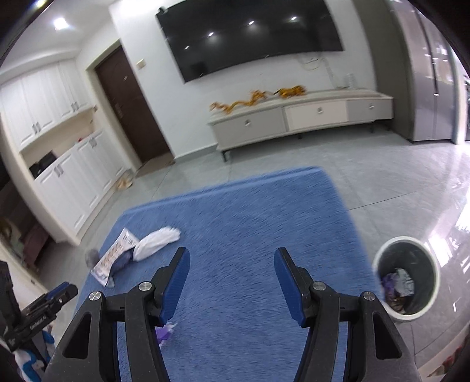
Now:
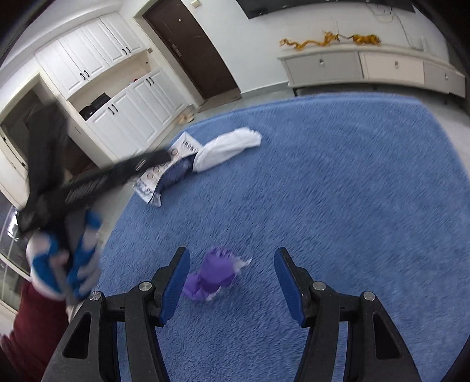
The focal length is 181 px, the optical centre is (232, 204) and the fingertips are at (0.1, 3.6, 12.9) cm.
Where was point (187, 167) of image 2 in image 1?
[129, 257]
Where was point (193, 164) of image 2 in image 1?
[133, 255]
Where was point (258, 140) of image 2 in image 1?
[177, 236]
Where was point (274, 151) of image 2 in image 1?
[189, 244]
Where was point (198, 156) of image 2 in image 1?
[136, 249]
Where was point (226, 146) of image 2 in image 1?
[155, 242]
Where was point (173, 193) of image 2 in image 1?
[122, 277]
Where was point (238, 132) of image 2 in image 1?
[162, 231]
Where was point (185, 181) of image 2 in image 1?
[129, 268]
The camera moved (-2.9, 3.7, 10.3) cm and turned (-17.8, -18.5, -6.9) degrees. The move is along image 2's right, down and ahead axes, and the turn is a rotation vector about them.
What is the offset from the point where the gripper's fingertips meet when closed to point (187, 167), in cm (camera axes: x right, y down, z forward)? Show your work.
Same point in image 1: (129, 257)
Lens distortion: too large to triangulate
Estimated depth ≈ 27.4 cm
Right of the camera ≈ -7.0 cm
Down from the camera ≈ -5.9 cm
Offset = (right, down, depth) - fingertips = (-7.0, -5.9, 27.4) - (0.1, 3.6, 12.9) = (-7.1, -9.5, 14.5) cm
Between the fingers? no
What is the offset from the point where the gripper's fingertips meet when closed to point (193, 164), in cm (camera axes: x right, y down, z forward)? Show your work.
Same point in image 1: (133, 255)
Lens distortion: too large to triangulate
Estimated depth ≈ 27.4 cm
Right of the camera ≈ -6.0 cm
Down from the camera ≈ -6.3 cm
Offset = (right, down, depth) - fingertips = (-6.0, -6.3, 27.4) - (0.1, 3.6, 12.9) = (-6.1, -9.9, 14.5) cm
Between the fingers? no
